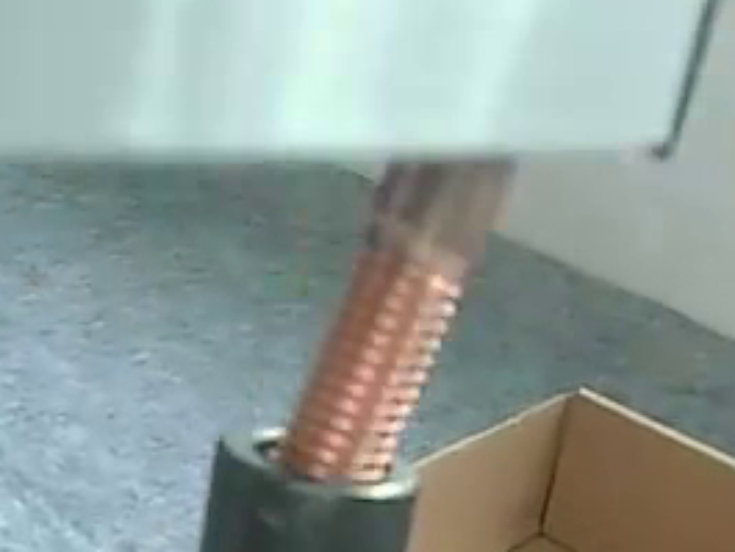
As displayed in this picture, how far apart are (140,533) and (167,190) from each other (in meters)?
0.292

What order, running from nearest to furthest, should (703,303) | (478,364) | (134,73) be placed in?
(134,73)
(478,364)
(703,303)

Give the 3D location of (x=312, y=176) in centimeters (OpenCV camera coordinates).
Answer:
(-2.9, -5.2, 66.7)

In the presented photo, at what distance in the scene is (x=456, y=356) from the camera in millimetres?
489

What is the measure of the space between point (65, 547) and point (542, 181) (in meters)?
0.313

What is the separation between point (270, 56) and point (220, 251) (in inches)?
19.63

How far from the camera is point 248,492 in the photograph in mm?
107

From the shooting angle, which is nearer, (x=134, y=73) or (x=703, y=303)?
(x=134, y=73)

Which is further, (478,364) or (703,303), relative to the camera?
(703,303)

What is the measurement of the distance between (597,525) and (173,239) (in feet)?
0.897

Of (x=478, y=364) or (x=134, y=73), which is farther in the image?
(x=478, y=364)

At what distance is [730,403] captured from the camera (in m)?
0.476

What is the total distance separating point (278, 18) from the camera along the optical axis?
0.070 m

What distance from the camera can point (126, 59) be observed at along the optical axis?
6.2cm

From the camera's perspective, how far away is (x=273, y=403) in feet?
1.448

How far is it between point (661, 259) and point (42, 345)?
26.5cm

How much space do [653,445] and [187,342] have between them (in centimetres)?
19.9

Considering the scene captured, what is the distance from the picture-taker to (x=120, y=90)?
2.46 inches

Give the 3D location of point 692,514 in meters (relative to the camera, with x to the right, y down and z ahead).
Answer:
(0.091, 0.066, 0.346)

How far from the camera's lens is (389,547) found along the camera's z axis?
0.358 feet

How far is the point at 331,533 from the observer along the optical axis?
4.15 inches

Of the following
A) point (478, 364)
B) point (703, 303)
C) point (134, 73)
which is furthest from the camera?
point (703, 303)

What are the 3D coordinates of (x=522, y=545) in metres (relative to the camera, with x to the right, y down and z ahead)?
(0.047, 0.081, 0.370)
